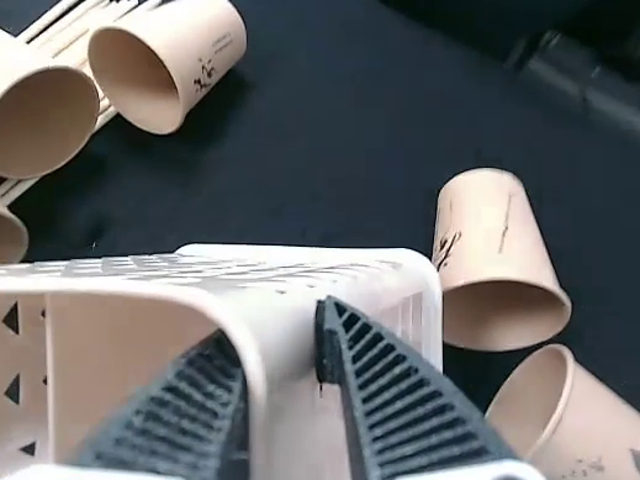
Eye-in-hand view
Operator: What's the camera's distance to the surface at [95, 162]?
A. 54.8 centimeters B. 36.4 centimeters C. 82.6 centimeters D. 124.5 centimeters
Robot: B. 36.4 centimeters
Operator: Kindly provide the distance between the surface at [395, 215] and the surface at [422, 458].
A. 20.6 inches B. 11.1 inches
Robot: B. 11.1 inches
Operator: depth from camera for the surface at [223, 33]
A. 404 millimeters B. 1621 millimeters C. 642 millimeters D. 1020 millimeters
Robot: A. 404 millimeters
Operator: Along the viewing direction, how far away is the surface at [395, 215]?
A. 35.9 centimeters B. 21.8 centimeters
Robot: A. 35.9 centimeters
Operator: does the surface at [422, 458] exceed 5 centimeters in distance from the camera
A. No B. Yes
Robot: B. Yes
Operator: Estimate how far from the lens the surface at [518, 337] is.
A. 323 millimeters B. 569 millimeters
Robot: A. 323 millimeters
